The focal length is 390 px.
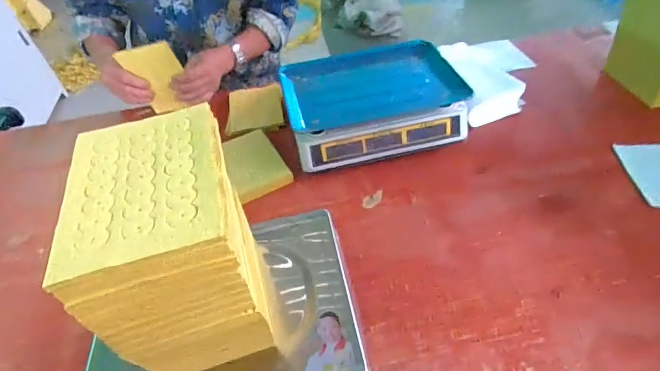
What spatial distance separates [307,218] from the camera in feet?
1.73

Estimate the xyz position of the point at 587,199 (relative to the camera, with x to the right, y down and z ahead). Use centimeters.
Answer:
(40.6, 2.1, 61.0)

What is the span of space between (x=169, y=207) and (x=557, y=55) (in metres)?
1.01

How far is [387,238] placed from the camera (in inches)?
24.18

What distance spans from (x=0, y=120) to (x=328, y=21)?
1.29m

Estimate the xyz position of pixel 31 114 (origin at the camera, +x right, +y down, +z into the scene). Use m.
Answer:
(-1.769, -0.421, 2.297)

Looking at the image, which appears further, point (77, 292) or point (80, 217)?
point (80, 217)

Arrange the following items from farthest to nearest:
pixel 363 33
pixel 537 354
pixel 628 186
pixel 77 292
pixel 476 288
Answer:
pixel 363 33, pixel 628 186, pixel 476 288, pixel 537 354, pixel 77 292

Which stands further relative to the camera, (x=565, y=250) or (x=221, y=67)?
(x=221, y=67)

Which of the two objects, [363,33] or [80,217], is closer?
[80,217]

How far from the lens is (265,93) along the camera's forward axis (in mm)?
903

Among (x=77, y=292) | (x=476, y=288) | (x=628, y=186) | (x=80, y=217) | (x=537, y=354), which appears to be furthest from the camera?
(x=628, y=186)

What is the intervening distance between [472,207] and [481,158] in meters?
0.12

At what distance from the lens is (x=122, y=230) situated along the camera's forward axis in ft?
0.91

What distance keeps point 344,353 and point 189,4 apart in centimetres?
82.7

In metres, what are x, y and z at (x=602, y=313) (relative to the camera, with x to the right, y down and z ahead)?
(0.345, 0.162, 0.489)

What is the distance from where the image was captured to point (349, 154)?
0.69 m

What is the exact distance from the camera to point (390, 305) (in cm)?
53.4

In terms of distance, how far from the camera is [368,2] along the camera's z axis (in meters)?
1.61

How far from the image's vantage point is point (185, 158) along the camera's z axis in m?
0.32

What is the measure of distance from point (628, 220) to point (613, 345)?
0.19m

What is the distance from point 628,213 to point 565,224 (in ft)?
0.29

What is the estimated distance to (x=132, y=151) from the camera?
1.101 feet
